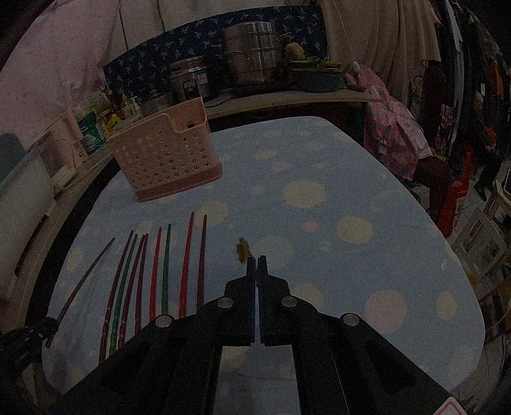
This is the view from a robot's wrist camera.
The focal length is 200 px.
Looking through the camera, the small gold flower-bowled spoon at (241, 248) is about 23 centimetres away.
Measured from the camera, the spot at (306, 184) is 30 centimetres away.
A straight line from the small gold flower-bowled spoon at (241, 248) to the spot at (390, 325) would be 19 centimetres long.
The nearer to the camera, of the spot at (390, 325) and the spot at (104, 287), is the spot at (390, 325).
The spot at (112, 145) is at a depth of 27 centimetres.
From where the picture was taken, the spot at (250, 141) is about 45 centimetres away.
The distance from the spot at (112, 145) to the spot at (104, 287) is 24 centimetres.
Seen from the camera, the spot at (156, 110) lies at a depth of 78 centimetres.
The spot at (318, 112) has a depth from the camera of 76 centimetres.
